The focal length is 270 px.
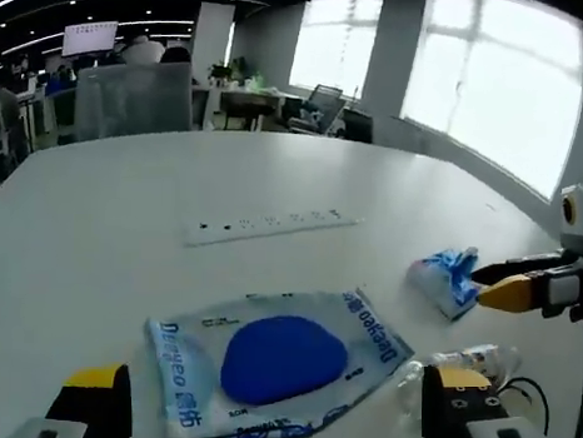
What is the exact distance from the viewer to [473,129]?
177.7 centimetres

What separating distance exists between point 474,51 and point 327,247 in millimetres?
2455

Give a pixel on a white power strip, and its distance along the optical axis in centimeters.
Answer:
(272, 225), 38.4 centimeters

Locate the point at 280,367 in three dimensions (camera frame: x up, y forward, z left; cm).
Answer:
(-12.0, 19.2, 0.9)

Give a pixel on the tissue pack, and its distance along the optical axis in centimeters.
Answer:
(444, 280), 31.1 centimeters

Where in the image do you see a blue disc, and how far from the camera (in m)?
(277, 364), 0.193 m

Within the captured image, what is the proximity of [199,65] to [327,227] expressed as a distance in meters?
4.747

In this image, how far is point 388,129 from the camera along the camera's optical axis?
2.322m

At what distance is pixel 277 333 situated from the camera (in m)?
0.218

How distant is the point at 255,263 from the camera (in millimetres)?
314

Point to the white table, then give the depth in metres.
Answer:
[89, 213], 0.347 metres

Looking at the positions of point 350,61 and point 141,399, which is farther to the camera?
point 350,61

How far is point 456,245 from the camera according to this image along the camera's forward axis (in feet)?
1.378

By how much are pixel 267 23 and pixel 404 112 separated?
3.503m

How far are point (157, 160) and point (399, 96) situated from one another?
251.2 centimetres

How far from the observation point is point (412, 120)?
7.680 ft

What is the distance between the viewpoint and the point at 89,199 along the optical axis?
380 millimetres

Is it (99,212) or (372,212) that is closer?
(99,212)

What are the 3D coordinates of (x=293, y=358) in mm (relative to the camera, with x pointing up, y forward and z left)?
(-116, 200, -1)

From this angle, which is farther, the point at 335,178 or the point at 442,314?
the point at 335,178

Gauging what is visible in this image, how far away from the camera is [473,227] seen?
0.503 m

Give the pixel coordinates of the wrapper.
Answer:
[471,364]
